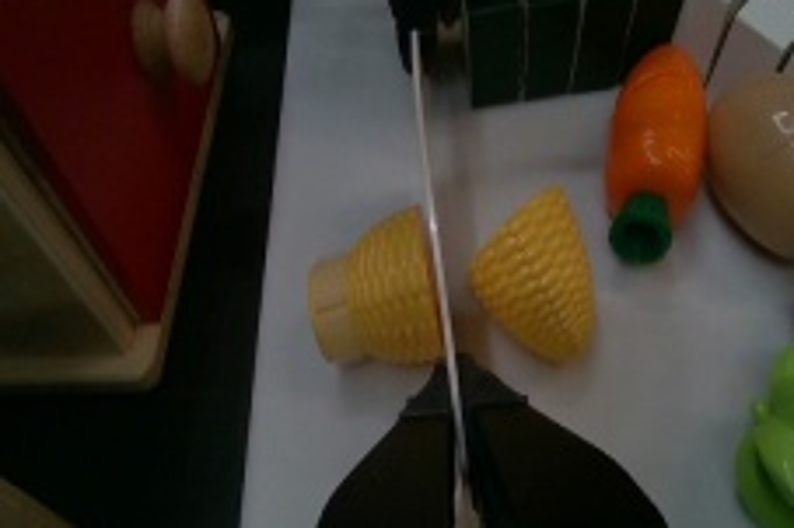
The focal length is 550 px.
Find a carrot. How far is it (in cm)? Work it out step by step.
Pixel: (659, 134)
Edge pixels: (610, 152), (704, 152)
Span in pixels = 704 - 610 = 94 px
Actual span ≈ 3.4 cm
Distance = focal length × actual span / span in pixels = 550 × 3.4 / 94 = 19.9 cm
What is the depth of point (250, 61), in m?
0.27
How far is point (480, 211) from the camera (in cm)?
22.8
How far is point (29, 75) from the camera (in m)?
0.14
